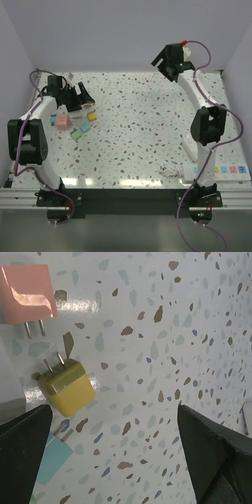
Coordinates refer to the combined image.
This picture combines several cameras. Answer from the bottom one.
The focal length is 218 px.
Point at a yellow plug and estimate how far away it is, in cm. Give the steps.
Location: (66, 386)
Endpoints: (53, 367), (84, 405)
Size in the image = sqrt((84 - 53)**2 + (405 - 367)**2) = 49 px
Physical size ~ 5.0 cm
Depth = focal length * physical size / size in the image = 218 * 5.0 / 49 = 22.2 cm
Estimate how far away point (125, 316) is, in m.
0.262
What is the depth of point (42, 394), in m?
0.219
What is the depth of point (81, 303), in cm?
22.4
